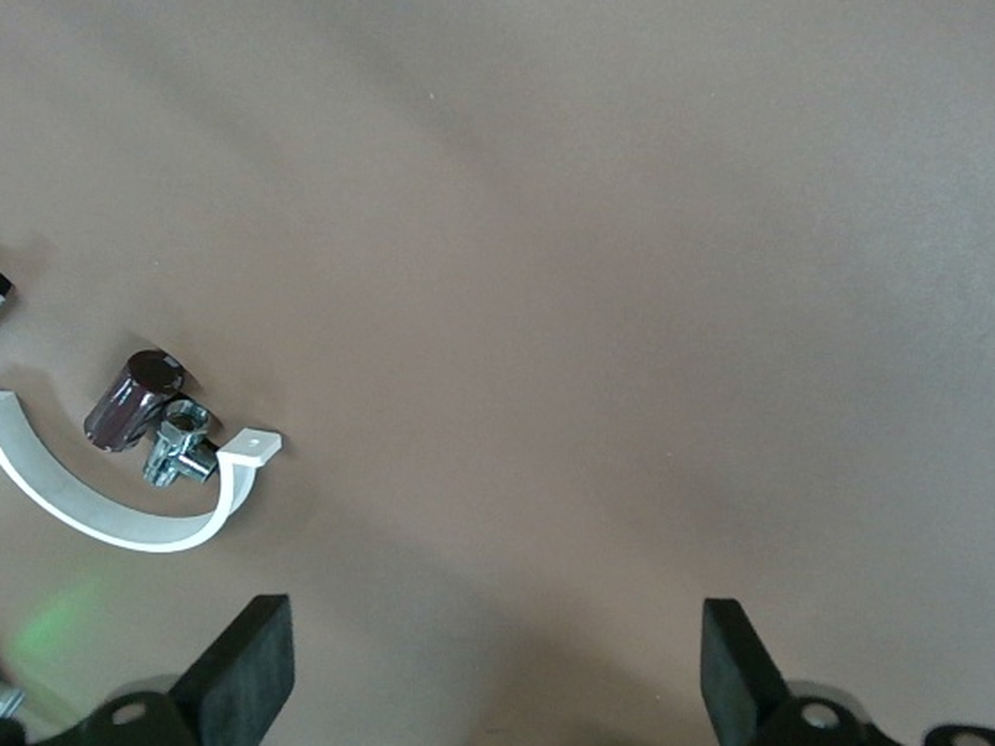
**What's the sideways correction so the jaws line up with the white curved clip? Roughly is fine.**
30 cm left.

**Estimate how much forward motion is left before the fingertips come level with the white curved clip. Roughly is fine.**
25 cm from the fingertips.

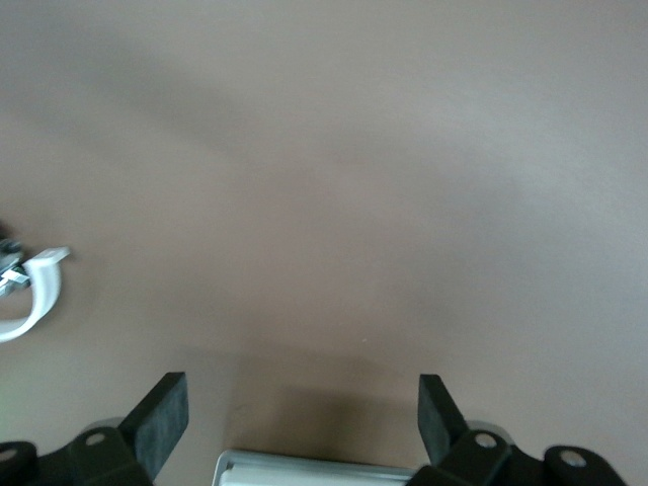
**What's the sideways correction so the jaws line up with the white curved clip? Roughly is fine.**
27 cm left.

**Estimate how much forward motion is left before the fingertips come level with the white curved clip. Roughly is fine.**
22 cm from the fingertips.

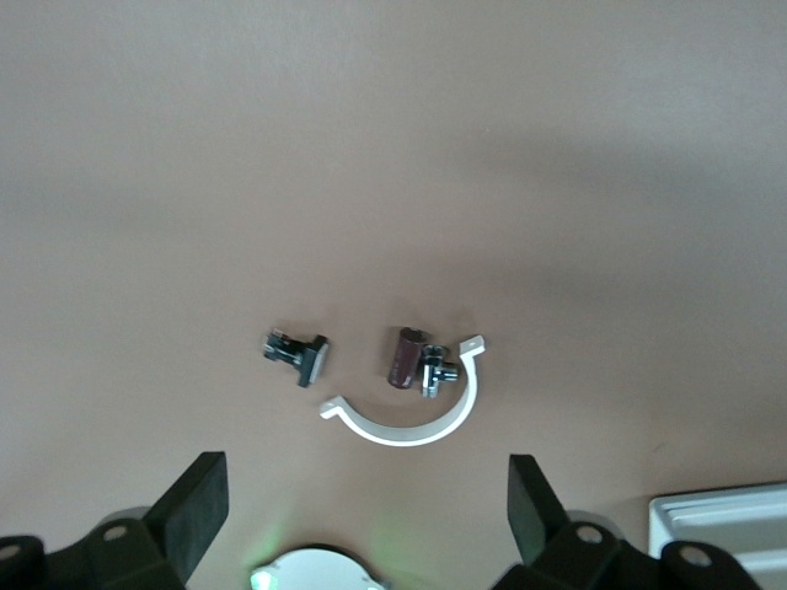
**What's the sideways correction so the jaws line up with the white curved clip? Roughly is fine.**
4 cm right.

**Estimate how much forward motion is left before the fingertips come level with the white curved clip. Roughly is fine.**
38 cm from the fingertips.

